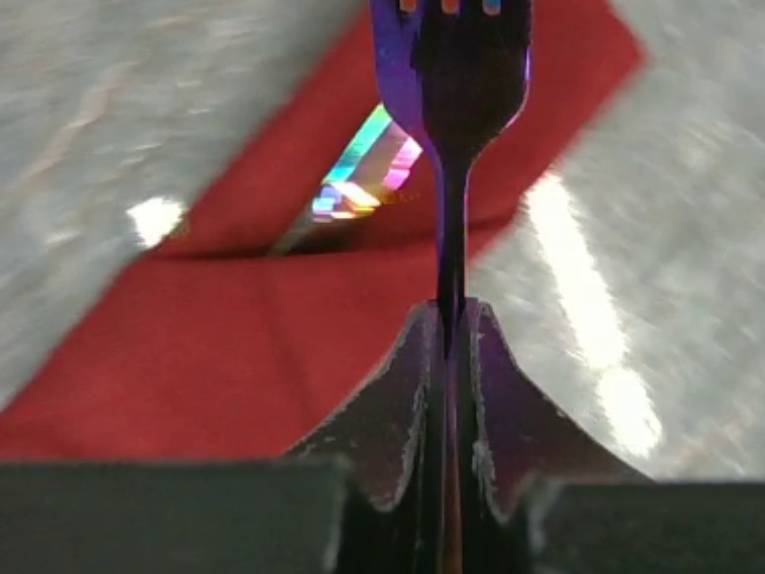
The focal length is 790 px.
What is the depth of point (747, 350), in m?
0.333
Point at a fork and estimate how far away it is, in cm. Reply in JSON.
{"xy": [449, 65], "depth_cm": 13.6}
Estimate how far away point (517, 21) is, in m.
0.140
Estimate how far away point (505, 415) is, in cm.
9.3
